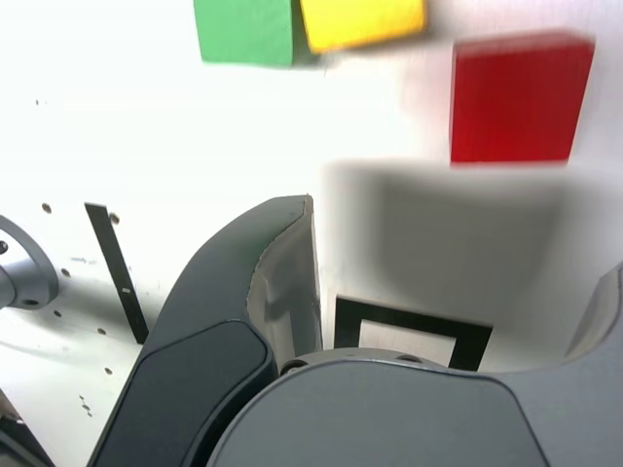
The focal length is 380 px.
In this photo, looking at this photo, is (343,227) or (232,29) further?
(343,227)

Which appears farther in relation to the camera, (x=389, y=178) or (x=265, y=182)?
(x=265, y=182)

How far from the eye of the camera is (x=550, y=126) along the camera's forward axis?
0.13 metres

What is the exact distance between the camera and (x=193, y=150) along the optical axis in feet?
0.73

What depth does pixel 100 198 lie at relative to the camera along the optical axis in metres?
0.27

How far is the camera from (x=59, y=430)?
1.783 ft

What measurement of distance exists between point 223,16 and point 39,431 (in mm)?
688

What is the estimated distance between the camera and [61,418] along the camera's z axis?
1.695 ft

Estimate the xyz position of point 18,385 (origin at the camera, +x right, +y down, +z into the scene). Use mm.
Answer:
(-386, 202, 500)

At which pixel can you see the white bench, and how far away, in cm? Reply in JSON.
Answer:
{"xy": [146, 127], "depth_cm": 22.6}

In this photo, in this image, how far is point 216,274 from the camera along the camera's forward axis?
0.291 ft

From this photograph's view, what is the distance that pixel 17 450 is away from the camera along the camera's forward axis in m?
1.81

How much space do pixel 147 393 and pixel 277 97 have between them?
161 mm

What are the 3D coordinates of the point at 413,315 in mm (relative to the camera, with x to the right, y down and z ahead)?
(66, 52, 240)

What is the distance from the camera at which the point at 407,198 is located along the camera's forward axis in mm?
201

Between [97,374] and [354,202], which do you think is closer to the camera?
[354,202]

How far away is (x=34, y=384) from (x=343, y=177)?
513 millimetres

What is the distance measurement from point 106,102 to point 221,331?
0.21 meters
